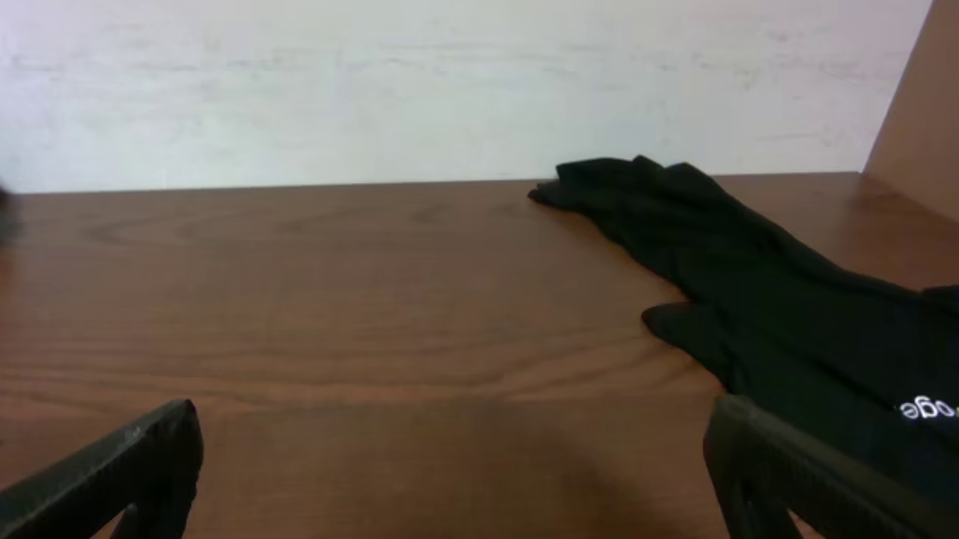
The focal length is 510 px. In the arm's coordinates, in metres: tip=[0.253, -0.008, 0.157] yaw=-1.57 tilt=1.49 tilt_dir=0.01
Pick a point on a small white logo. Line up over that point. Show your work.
Small white logo: at (921, 410)
Spot straight below the gripper: below the picture
Offset right in the picture ≈ 0.275 m
Offset up in the picture ≈ 0.157 m
Picture right, in the arm's axes = (cos(yaw), sin(yaw)) = (cos(-1.57), sin(-1.57)) = (0.001, -1.000)
Picture up, in the arm's axes = (-sin(yaw), cos(yaw)) = (1.000, 0.001)
Move = offset right × picture right + offset up × picture up = 0.275 × (0.001, -1.000) + 0.157 × (1.000, 0.001) = (0.157, -0.275) m
New position = tip + move = (0.253, -0.008) + (0.157, -0.275) = (0.410, -0.283) m
Length of the move = √(0.157² + (-0.275)²) = 0.317 m
Already lined up (within 0.02 m)? 0.317 ≥ 0.02, so no
